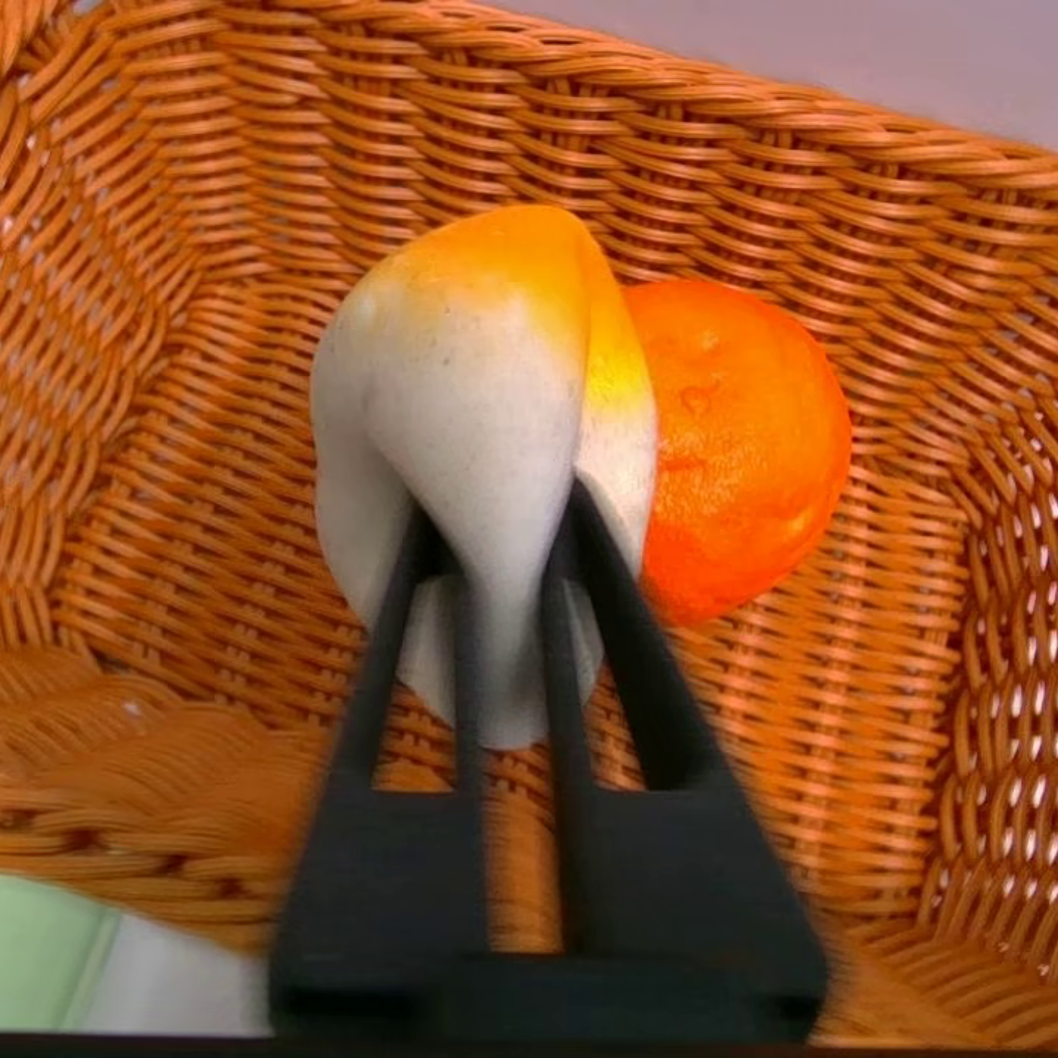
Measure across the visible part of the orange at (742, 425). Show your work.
True size ≈ 6.2 cm
Endpoints: (733, 289), (754, 596)
Size in the image = √((754 - 733)² + (596 - 289)²) = 308 px
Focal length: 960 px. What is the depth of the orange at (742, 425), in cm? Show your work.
Distance from the camera = focal length · true size / size in the image = 960 · 6.2 / 308 = 19.3 cm
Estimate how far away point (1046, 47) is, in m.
0.189
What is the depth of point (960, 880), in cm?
21.2
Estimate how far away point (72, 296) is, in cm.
23.5
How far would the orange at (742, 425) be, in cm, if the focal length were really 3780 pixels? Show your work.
Distance from the camera = focal length · true size / size in the image = 3780 · 6.2 / 308 = 76.1 cm
